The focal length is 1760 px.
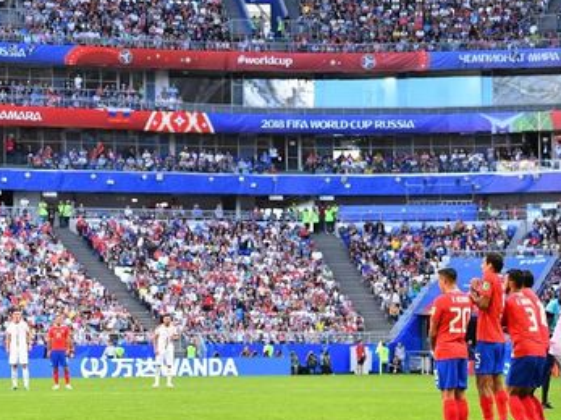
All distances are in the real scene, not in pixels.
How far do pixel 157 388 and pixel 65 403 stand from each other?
38.3 feet

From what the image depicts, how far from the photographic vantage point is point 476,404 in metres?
37.7

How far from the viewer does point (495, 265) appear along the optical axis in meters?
24.4

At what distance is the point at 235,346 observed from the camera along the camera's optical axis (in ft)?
247

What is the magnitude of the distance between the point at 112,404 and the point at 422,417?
8.88m

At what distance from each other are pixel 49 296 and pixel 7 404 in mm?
37343

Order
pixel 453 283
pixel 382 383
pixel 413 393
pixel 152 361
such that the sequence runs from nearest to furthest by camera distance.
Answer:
pixel 453 283, pixel 413 393, pixel 382 383, pixel 152 361

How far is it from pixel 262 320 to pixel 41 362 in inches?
574

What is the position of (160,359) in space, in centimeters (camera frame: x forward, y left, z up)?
(5535, 376, -470)

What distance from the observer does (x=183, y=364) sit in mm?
71478

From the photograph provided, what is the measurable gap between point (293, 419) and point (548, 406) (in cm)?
729

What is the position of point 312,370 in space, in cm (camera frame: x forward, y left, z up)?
(7455, -136, -679)

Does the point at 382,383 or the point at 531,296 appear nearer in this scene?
the point at 531,296

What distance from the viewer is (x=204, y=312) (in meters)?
79.6

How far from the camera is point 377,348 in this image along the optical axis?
76.3m

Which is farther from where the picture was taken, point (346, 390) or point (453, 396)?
point (346, 390)

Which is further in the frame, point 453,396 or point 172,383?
point 172,383

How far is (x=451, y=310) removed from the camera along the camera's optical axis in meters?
24.6

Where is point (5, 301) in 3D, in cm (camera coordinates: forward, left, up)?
(7563, 1184, -394)

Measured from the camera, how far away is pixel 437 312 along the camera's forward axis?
24645 millimetres

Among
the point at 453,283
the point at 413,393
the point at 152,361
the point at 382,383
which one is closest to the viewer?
the point at 453,283

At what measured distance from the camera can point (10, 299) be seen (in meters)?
76.1

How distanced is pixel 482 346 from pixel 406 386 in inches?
1185
